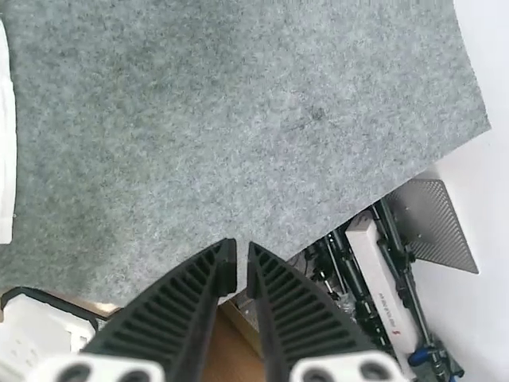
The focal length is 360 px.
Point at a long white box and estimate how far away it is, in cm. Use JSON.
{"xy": [381, 279], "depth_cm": 110.2}
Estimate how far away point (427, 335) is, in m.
1.120
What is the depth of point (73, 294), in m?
0.249
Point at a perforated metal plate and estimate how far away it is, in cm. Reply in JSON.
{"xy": [433, 222], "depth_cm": 96.0}
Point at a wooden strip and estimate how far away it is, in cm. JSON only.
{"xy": [239, 337], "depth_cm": 43.5}
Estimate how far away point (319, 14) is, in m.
0.311
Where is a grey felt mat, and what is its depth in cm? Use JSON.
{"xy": [239, 118], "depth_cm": 29.0}
